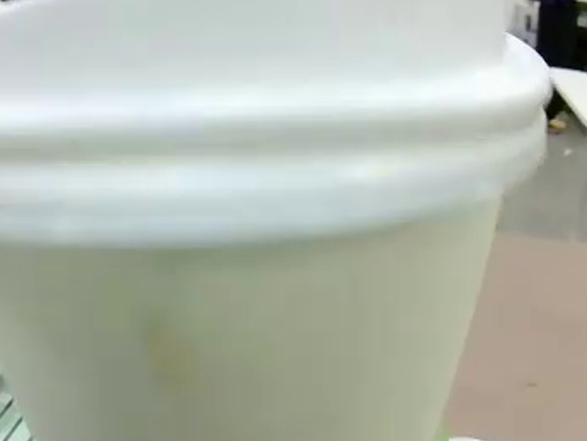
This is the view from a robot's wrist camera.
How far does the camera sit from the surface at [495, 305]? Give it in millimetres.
About 689 mm
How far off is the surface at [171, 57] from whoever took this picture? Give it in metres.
About 0.055 m
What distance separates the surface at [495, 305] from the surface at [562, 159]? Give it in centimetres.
About 298.8 cm
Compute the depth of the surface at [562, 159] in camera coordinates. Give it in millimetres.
About 3335 mm
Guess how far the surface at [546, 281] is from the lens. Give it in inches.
About 29.1 in
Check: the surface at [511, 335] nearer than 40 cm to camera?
No
